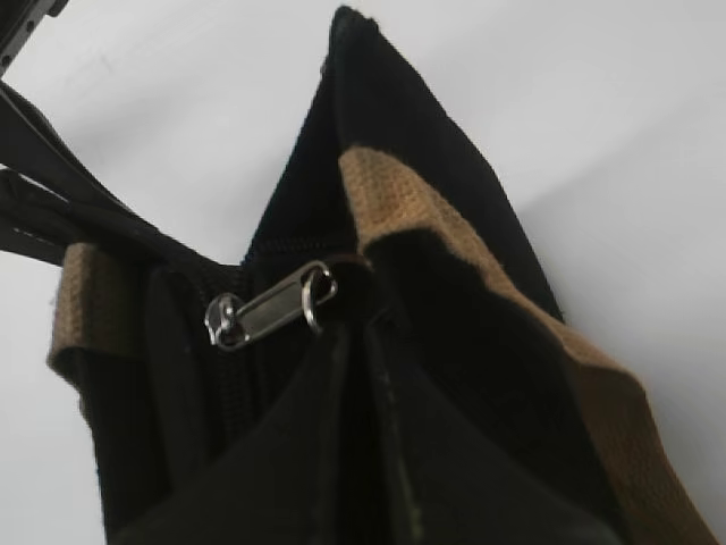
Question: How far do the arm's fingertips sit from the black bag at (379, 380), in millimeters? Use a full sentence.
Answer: The Euclidean distance from the gripper fingertips to the black bag at (379, 380) is 26 mm.

